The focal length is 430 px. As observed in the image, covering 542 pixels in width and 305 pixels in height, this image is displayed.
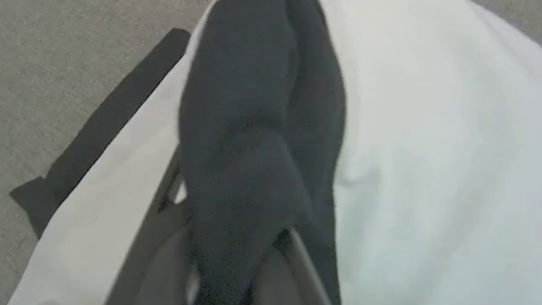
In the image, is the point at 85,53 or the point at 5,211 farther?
the point at 85,53

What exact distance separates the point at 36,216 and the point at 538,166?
0.716 feet

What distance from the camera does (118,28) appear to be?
0.773 ft

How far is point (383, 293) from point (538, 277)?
58mm

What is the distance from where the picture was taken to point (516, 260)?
0.582 feet

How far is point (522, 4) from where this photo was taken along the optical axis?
0.231 m

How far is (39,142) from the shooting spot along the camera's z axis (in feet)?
0.692

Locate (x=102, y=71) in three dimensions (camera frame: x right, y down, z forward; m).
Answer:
(-0.093, -0.045, 0.225)

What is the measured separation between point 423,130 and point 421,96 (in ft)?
0.049

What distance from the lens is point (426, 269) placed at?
17.3cm

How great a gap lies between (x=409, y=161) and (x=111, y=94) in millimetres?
147

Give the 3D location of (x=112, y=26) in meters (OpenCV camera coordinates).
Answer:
(-0.093, -0.074, 0.236)

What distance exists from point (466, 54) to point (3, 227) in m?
0.227

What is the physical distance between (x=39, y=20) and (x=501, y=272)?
269mm

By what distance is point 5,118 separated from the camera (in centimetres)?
21.8

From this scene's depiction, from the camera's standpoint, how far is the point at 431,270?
0.567ft

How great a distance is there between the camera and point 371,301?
0.546ft

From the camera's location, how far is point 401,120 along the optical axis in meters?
0.185

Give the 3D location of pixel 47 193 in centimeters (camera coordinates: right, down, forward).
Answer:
(-10.9, 2.1, 19.9)

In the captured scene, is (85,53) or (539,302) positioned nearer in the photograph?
(539,302)
